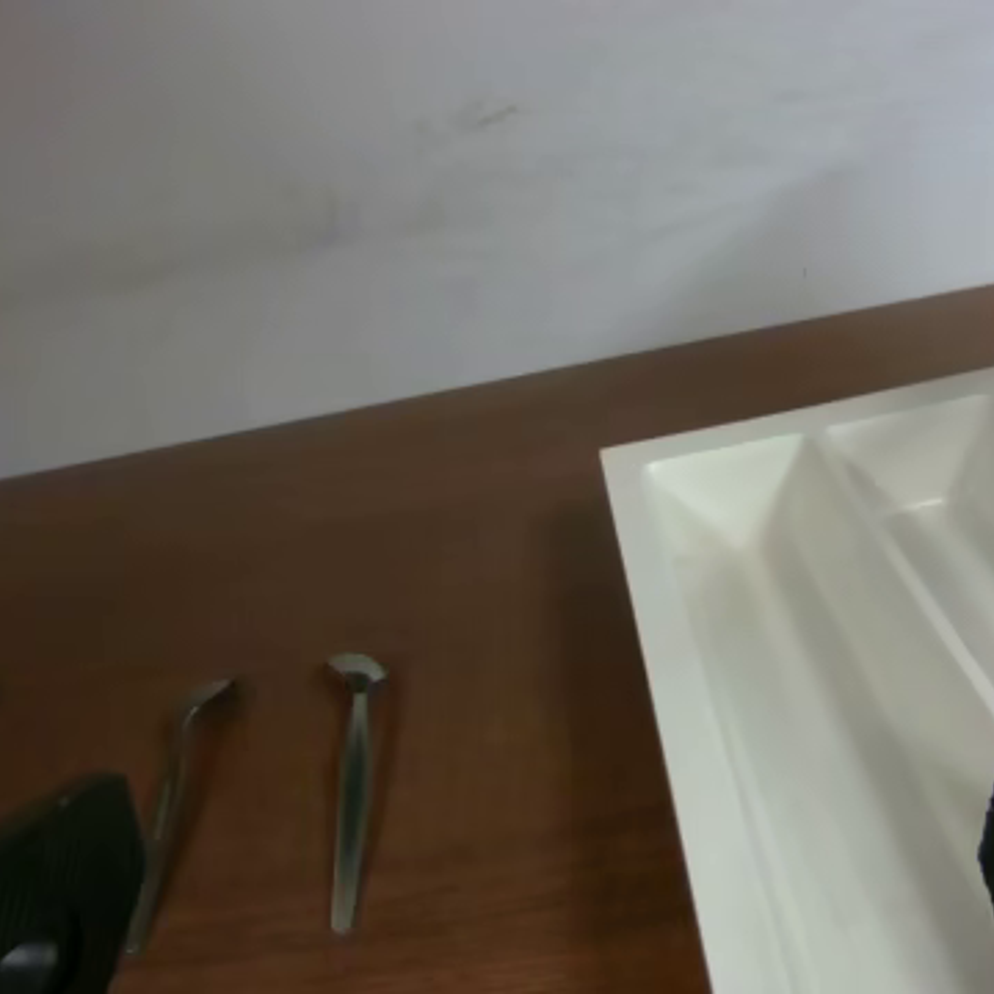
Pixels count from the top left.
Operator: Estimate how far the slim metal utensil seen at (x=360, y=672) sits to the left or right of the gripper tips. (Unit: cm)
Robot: Just about 9.1 centimeters to the left.
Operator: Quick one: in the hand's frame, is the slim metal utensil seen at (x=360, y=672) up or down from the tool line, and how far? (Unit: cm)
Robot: The gripper should go 16.6 centimeters down.
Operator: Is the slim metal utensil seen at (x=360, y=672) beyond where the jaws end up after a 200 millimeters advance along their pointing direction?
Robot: yes
